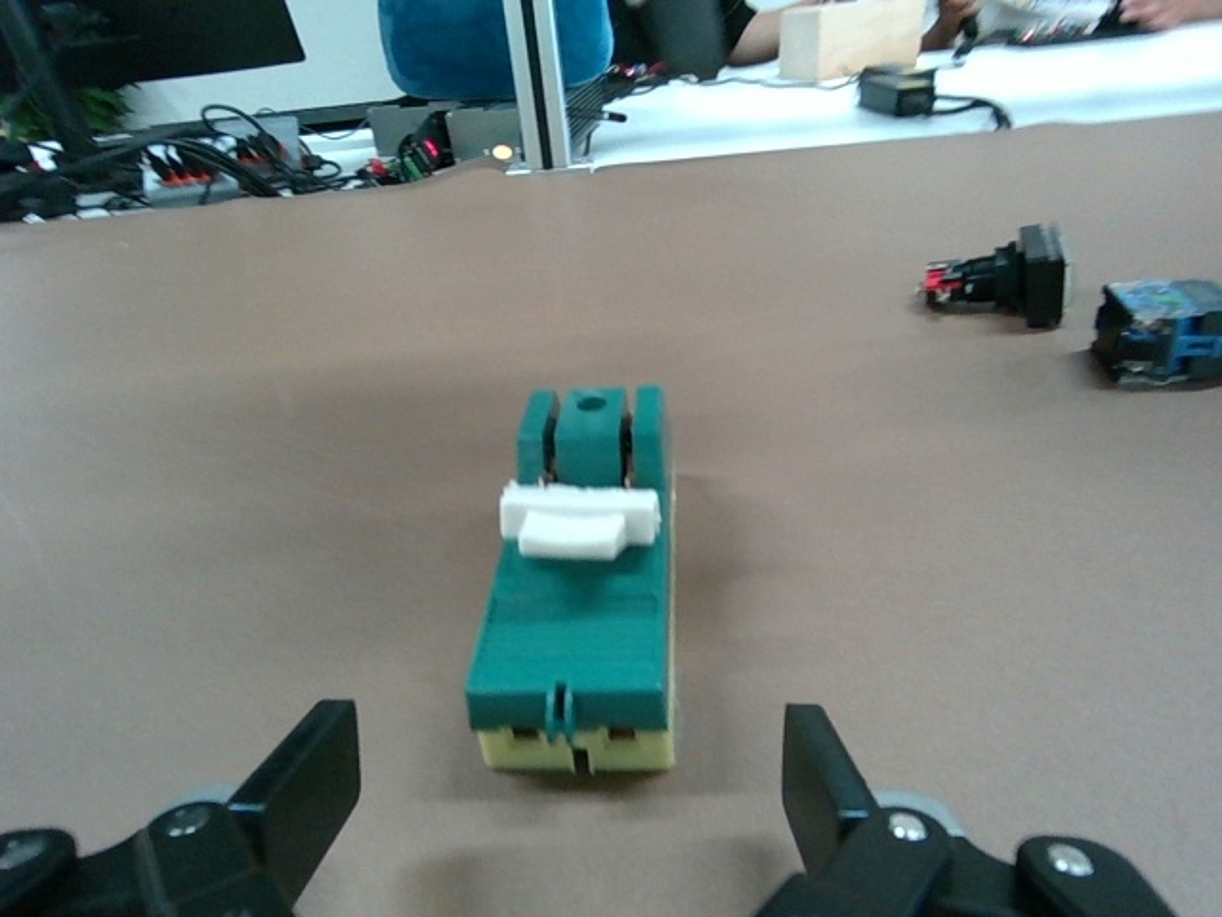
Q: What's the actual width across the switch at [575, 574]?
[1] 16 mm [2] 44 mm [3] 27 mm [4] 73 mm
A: 2
